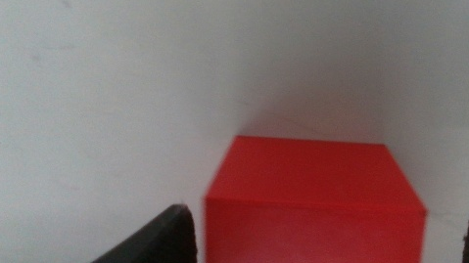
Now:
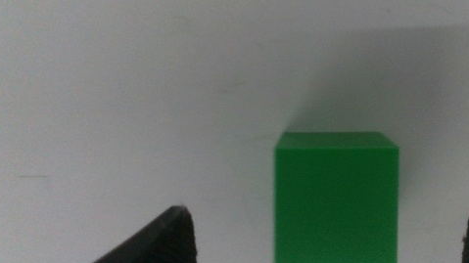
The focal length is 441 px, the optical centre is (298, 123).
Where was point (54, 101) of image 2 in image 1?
out of view
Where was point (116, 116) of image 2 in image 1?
out of view
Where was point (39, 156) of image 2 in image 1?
out of view
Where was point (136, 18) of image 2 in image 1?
out of view
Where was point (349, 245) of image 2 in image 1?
out of view
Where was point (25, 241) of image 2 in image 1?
out of view
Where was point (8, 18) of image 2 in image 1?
out of view
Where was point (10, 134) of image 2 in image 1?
out of view
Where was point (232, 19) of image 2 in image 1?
out of view
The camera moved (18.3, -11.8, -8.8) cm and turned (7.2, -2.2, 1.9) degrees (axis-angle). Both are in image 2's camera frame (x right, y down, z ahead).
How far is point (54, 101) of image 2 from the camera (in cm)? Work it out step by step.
In image 1: out of view, so can't triangulate
Depth by eye ≈ 21.9 cm
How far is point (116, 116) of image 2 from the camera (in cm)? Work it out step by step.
In image 1: out of view, so can't triangulate
Depth by eye ≈ 21.9 cm
